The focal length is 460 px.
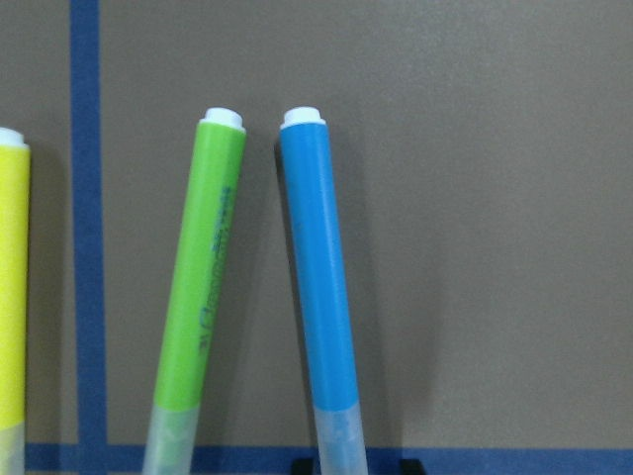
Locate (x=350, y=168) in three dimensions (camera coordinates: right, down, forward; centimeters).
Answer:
(1.2, -2.3, 15.7)

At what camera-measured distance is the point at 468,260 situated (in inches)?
6.25

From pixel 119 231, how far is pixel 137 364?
4.7 cm

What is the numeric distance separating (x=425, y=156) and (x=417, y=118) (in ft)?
0.044

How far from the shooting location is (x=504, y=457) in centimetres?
16.1

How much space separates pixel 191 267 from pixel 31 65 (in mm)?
90

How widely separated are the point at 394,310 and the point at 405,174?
0.155ft

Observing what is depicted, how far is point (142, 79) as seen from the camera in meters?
0.156

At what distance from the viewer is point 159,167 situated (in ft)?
0.516

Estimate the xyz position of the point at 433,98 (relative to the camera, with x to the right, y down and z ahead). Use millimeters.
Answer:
(40, -47, 157)

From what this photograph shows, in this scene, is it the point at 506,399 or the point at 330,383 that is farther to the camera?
the point at 506,399

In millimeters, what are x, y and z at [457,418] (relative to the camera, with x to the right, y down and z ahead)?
(50, 64, 161)

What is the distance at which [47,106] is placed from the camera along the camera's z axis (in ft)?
0.512

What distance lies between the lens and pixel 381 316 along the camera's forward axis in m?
0.159

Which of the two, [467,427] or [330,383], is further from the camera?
[467,427]

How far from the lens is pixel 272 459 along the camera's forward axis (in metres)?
0.161

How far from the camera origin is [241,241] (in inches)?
6.23

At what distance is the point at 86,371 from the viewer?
0.159m

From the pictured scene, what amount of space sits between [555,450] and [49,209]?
0.645 ft

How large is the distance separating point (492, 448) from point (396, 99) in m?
0.127
